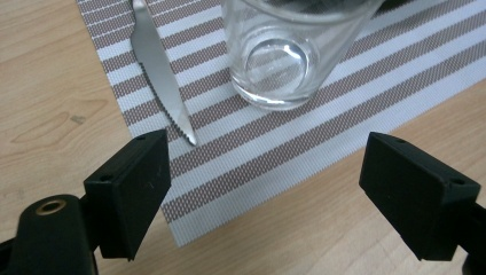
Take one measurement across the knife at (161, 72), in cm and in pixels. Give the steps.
Actual size ~ 1.8 cm
Edge pixels: (146, 79), (171, 69)
Apparent size = sqrt((171 - 146)**2 + (79 - 69)**2) = 27 px
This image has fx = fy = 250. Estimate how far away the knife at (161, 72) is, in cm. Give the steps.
Distance = focal length * actual size / apparent size = 250 * 1.8 / 27 = 16.7 cm
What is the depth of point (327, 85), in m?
0.175
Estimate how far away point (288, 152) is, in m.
0.158
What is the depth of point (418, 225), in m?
0.072
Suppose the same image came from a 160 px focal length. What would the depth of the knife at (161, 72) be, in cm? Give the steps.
Distance = focal length * actual size / apparent size = 160 * 1.8 / 27 = 10.7 cm
